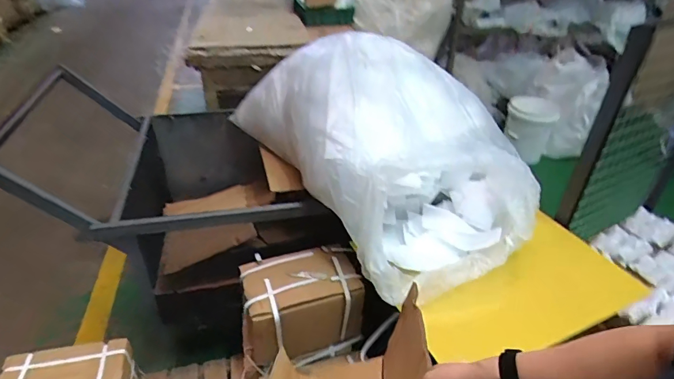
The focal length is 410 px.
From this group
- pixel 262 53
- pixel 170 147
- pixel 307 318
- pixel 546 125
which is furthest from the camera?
pixel 546 125

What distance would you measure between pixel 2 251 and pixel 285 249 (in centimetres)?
122.5

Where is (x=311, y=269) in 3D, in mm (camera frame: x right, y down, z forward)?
(-70, 221, 1139)

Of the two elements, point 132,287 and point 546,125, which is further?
point 546,125

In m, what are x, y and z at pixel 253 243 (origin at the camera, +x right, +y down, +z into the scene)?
(-0.273, 0.179, 1.359)

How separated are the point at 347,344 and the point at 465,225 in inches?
18.74

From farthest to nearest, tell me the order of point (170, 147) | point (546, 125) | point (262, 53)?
point (546, 125), point (262, 53), point (170, 147)

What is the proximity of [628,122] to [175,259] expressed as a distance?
1428 millimetres

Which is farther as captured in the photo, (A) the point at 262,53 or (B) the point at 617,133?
(A) the point at 262,53

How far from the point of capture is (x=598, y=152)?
3.991 feet

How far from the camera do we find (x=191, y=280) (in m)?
1.320

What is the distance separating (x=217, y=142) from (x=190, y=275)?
0.558m

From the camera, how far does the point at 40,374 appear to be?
3.581 ft

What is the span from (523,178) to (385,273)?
0.495m

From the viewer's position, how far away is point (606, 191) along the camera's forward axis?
1373mm

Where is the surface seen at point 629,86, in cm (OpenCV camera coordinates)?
(81.9, -28.8, 116.0)

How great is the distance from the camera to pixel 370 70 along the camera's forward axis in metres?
1.172

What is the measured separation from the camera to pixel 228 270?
4.442 ft

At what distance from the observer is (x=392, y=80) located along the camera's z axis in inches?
46.85

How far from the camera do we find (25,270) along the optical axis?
1687 millimetres

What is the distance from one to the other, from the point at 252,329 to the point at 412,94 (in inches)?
31.60

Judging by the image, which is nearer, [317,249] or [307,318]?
[307,318]

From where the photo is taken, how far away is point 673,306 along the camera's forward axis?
1281 mm
